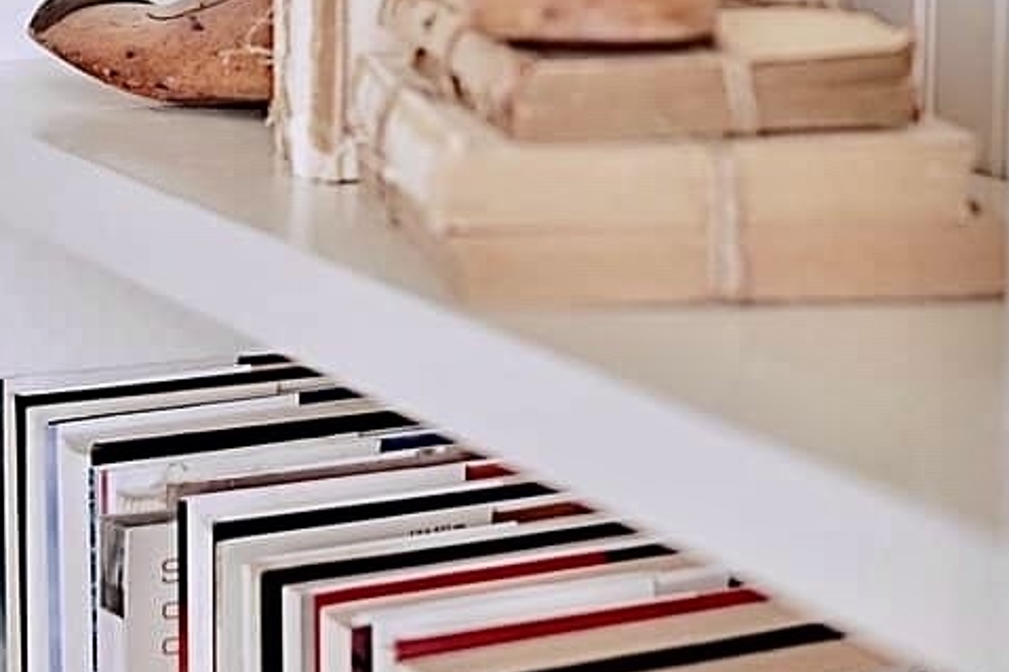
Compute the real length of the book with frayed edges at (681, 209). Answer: 170 millimeters
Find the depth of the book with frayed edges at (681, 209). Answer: 1129 millimeters
